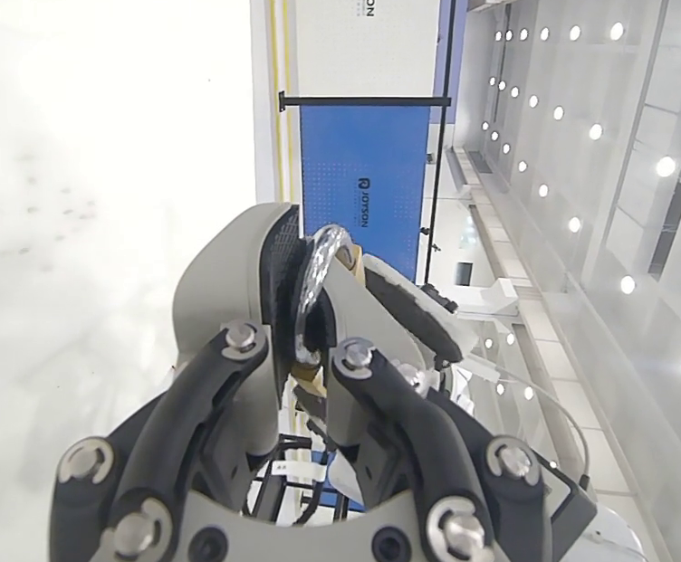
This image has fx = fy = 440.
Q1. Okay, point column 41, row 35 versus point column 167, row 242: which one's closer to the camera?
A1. point column 41, row 35

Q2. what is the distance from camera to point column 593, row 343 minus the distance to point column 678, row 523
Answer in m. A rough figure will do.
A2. 2.43

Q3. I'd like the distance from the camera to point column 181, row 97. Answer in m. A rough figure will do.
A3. 0.41

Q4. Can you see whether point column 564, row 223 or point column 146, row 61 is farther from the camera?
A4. point column 564, row 223

